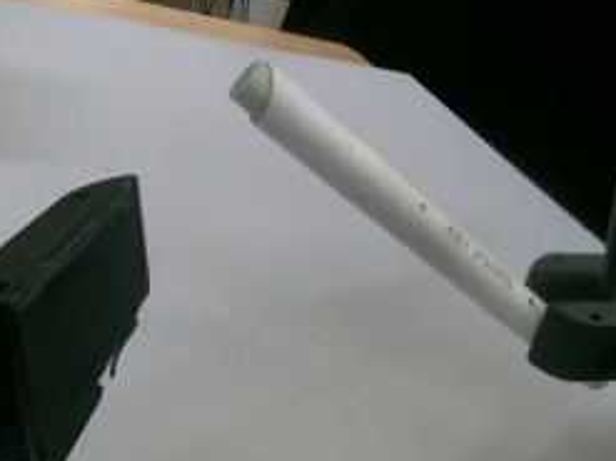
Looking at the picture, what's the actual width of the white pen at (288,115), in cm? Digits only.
1.2
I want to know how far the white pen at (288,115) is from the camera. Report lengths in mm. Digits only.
115
